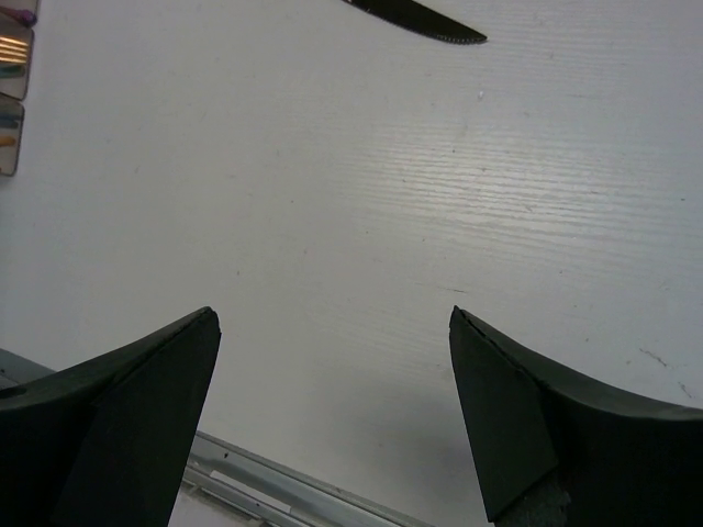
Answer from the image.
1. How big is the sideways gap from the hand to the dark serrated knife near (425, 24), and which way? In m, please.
right 0.056 meters
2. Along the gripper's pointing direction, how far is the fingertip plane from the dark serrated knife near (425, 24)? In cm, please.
23.7 centimeters
